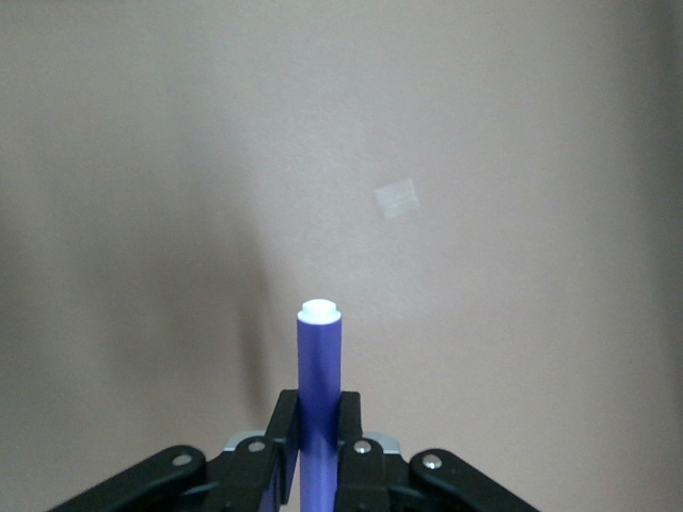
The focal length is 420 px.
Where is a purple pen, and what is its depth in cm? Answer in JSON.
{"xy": [318, 319], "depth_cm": 13.8}
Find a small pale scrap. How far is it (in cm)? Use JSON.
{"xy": [397, 197], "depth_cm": 30.8}
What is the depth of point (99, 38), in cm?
26.8
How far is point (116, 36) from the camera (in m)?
0.269
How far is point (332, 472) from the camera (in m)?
0.151
